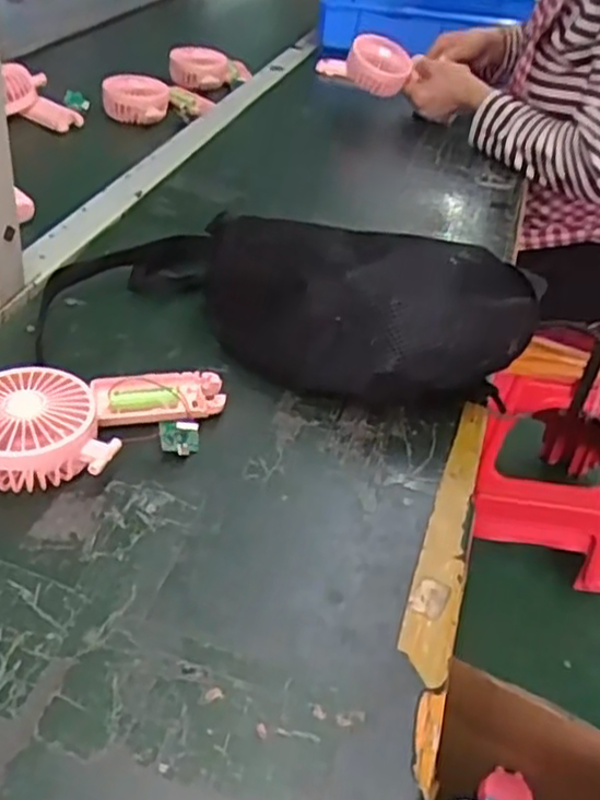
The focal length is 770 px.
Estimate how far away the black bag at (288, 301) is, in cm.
61.6
